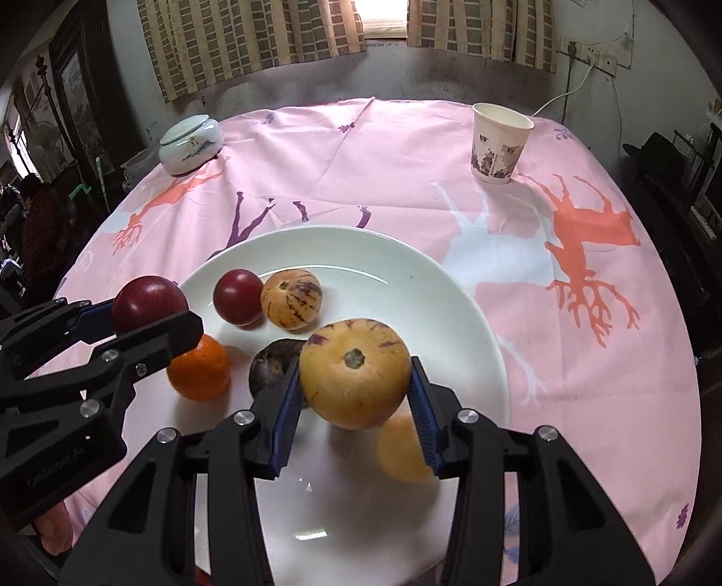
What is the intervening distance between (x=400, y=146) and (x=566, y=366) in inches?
13.11

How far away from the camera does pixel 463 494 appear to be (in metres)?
0.049

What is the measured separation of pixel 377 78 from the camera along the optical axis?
75.7 cm

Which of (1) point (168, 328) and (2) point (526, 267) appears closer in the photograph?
(1) point (168, 328)

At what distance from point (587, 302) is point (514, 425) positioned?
12.6 cm

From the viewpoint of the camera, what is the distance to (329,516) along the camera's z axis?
0.399 feet

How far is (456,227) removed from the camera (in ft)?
0.787

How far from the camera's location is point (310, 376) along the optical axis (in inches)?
4.02

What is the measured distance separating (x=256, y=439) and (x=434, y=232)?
219 millimetres

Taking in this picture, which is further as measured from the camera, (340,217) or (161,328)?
(340,217)

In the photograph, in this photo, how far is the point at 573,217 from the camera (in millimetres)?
223

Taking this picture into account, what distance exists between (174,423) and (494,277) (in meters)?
0.271

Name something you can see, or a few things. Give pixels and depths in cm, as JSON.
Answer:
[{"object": "striped yellow melon", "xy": [354, 371], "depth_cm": 9.7}, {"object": "lidded ceramic jar", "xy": [191, 144], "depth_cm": 37.5}, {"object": "white plate", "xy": [451, 288], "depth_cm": 16.8}, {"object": "pink-clothed table", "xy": [405, 149], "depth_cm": 33.8}, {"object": "dark purple fruit", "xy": [275, 368], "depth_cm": 15.4}, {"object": "pale orange fruit", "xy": [402, 451], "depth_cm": 11.6}]

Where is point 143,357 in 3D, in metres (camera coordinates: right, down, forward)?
(-0.078, 0.023, 0.077)

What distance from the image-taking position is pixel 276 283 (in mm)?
178

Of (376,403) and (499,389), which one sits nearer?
(376,403)

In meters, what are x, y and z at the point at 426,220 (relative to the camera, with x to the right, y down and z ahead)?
(0.065, -0.071, 0.250)

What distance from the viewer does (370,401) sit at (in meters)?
0.093
